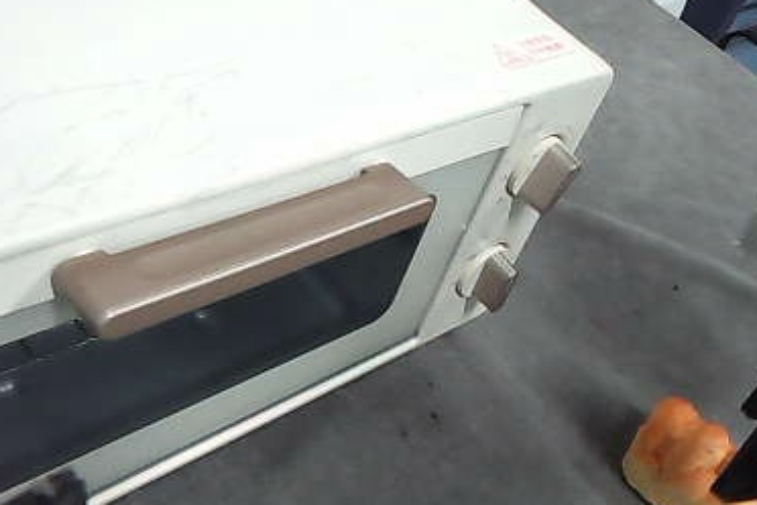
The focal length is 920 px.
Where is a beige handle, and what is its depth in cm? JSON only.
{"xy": [129, 290], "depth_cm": 27.3}
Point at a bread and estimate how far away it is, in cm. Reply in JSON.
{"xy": [680, 451], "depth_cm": 51.3}
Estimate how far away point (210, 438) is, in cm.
44.0
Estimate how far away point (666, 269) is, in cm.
69.8
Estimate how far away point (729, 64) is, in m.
0.999
